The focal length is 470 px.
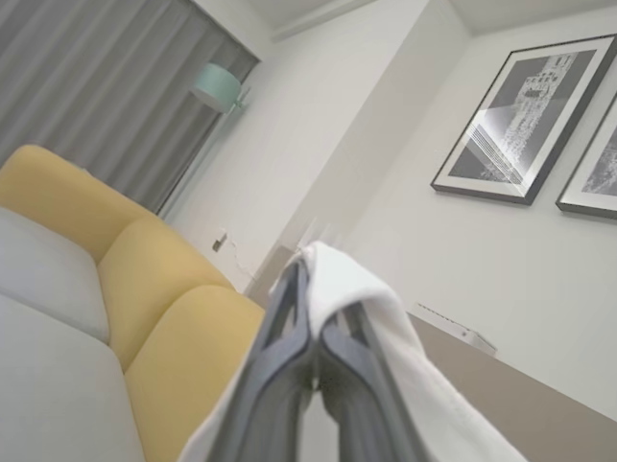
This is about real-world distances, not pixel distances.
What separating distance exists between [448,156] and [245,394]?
5.735 feet

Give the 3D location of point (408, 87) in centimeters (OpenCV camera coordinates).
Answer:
(41.9, -60.3, 197.2)

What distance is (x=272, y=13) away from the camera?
11.355 feet

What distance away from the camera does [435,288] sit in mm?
1469

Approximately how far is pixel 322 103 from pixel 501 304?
1330 millimetres

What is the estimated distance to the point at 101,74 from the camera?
10.362 ft

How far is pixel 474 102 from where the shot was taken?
1816 millimetres

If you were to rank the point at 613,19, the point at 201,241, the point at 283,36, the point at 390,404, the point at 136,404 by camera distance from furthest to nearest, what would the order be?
1. the point at 283,36
2. the point at 201,241
3. the point at 613,19
4. the point at 136,404
5. the point at 390,404

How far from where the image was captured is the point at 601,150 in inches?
48.72

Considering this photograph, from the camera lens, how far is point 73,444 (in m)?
0.787

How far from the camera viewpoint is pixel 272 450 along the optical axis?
65mm

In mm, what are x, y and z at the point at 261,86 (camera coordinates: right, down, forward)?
(-318, -979, 3188)

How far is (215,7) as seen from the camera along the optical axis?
3.390m

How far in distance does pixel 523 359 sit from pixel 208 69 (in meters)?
2.583

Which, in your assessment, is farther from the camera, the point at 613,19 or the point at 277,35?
the point at 277,35

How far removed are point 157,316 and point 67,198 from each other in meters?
1.268

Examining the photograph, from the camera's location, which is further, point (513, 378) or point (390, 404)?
point (513, 378)

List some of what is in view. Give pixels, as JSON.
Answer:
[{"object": "garment", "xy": [445, 436]}]
